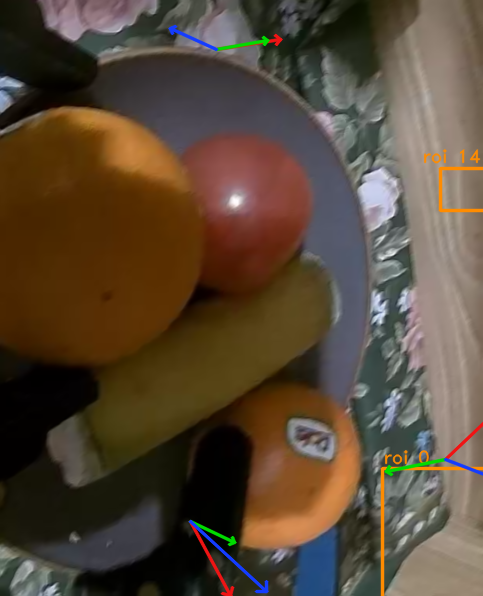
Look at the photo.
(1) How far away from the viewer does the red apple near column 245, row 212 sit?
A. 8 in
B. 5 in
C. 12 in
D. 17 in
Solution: B
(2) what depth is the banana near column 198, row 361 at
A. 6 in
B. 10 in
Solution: A
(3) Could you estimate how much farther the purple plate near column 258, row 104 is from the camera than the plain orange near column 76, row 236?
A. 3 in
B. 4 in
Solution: A
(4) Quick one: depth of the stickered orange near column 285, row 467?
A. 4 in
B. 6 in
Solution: B
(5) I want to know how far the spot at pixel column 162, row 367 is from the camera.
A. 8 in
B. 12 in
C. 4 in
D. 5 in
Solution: D
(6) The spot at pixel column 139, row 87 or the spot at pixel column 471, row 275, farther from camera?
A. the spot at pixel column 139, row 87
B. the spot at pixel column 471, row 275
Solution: B
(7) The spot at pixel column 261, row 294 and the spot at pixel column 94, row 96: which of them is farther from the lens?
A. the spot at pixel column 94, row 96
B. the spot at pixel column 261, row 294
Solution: B
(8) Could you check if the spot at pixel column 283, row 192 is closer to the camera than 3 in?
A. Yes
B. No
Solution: B
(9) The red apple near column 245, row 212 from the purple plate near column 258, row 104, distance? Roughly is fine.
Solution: 2 in
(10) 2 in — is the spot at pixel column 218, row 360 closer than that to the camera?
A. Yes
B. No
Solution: B
